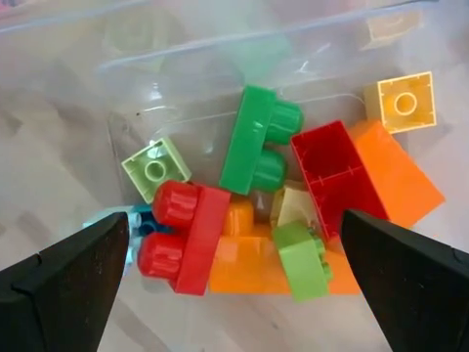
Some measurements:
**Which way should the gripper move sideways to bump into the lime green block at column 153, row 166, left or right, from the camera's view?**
left

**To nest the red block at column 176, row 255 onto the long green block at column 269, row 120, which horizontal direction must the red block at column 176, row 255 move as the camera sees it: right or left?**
right

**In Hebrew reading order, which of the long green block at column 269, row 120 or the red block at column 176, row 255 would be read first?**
the long green block

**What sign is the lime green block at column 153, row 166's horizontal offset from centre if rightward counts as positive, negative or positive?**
negative

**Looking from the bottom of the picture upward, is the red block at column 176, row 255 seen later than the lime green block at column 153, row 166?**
no

